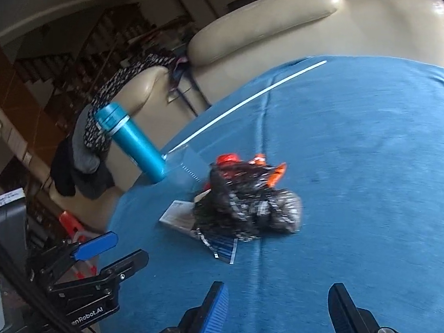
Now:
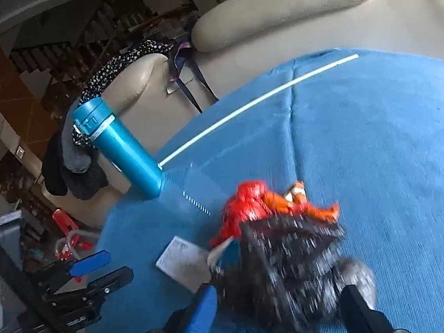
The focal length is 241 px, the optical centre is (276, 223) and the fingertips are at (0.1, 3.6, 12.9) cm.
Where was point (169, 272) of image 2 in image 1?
[169, 222]
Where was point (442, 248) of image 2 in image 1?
[356, 184]
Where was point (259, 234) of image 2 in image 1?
[223, 174]
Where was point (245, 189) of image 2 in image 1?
[222, 158]
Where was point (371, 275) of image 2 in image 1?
[299, 200]
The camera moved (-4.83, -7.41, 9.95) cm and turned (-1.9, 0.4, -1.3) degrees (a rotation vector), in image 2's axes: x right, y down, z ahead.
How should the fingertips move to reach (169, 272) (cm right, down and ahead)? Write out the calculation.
Match in image 1: (169, 222)
Lens distortion: too large to triangulate
Depth: about 25.7 cm
Right of the camera: about -12.4 cm
Down from the camera: about 5.8 cm
From the fingertips = (right, down, depth) - fingertips = (-12.4, 5.8, 25.7) - (0.1, 3.6, 12.9) = (-12.5, 2.2, 12.8) cm
Between the fingers? no
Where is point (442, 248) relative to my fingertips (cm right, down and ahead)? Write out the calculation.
Match in image 1: (356, 184)
Lens distortion: too large to triangulate
Depth: about 16.8 cm
Right of the camera: about 14.2 cm
Down from the camera: about 2.2 cm
From the fingertips = (right, down, depth) - fingertips = (14.2, 2.2, 16.8) - (0.1, 3.6, 12.9) = (14.1, -1.4, 3.9) cm
Between the fingers? no
